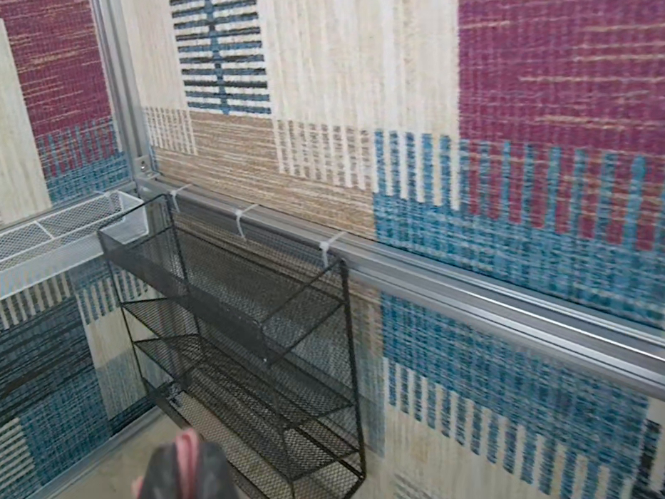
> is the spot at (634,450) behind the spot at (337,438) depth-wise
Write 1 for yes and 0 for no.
0
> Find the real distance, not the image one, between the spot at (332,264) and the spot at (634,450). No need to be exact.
Approximately 10 in
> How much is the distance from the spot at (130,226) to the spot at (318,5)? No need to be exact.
Approximately 16 in
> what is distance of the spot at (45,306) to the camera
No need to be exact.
Approximately 27 in
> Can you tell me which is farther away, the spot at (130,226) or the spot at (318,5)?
The spot at (130,226)
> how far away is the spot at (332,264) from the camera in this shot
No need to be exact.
Approximately 20 in
